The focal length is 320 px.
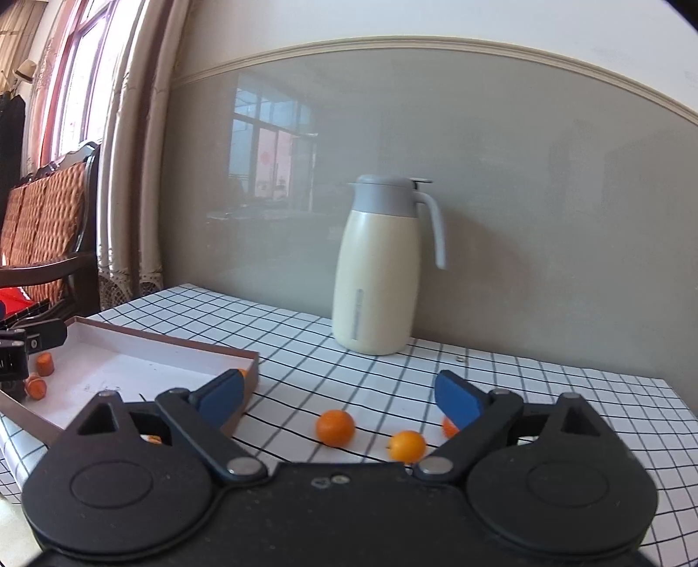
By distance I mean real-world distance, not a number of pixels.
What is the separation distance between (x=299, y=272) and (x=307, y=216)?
0.12 metres

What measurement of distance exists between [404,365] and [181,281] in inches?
24.87

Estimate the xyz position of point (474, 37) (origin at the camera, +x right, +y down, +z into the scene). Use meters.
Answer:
(0.250, -0.494, 0.431)

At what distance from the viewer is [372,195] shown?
18.08 inches

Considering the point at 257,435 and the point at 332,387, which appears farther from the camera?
the point at 332,387

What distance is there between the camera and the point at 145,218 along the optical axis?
2.274ft

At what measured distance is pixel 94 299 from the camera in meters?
0.76

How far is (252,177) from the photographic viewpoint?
65.8cm

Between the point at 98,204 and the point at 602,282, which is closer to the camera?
the point at 602,282

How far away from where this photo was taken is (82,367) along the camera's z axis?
0.35 meters

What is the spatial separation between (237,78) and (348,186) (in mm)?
405

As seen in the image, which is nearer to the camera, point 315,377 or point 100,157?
point 315,377

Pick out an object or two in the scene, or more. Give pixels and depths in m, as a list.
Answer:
- cloth [298,392]: 0.400 m
- grey lid [384,198]: 0.454 m
- white floor [130,362]: 0.390 m

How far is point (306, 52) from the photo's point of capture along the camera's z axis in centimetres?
54.5

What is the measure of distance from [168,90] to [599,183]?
98.0cm

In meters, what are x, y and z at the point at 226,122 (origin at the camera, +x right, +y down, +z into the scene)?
(-0.275, -0.410, 0.651)

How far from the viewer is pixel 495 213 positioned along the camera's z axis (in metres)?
0.51

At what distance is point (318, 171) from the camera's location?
60.4cm
